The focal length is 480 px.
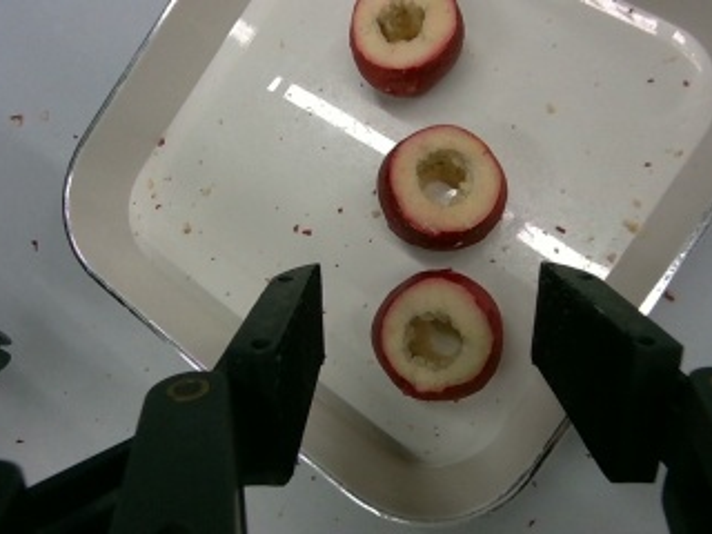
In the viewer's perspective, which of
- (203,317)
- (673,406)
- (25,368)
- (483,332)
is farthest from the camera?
(25,368)

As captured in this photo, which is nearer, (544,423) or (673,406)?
(673,406)

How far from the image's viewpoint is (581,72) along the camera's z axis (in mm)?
123

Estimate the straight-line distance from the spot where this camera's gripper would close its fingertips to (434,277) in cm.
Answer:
0.7

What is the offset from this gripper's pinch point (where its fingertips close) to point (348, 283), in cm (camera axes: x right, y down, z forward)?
(-1.8, -0.4, 2.3)

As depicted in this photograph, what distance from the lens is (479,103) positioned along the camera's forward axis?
12.9 centimetres

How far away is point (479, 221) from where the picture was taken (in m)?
0.107

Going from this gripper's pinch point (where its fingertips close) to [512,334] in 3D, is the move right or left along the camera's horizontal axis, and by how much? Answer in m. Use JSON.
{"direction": "right", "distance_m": 0.024}

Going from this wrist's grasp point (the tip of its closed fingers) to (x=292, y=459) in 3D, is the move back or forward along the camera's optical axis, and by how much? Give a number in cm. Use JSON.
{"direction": "back", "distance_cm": 3.6}

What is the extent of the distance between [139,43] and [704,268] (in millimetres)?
185

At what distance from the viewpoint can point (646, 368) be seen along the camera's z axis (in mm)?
63

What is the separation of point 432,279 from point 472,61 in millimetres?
66

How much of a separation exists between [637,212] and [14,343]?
19.5 cm

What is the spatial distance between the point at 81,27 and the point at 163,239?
88 mm

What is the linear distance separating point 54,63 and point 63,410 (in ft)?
0.395

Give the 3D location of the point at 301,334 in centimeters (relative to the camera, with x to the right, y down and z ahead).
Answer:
(-0.9, 1.2, 8.5)

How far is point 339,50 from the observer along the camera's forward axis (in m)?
0.143

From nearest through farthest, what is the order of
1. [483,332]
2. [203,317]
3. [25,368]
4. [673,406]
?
[673,406]
[483,332]
[203,317]
[25,368]

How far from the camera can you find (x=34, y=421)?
16.2cm

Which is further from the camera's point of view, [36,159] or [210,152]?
[36,159]

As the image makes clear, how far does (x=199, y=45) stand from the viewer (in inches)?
5.99

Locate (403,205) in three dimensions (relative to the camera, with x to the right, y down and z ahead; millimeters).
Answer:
(11, -14, 111)

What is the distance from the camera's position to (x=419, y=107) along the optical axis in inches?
5.27

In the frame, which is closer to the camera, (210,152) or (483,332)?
(483,332)

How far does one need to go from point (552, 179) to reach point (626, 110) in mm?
25

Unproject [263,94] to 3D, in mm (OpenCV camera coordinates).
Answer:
(-28, -53, 149)

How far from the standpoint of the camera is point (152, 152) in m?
0.158
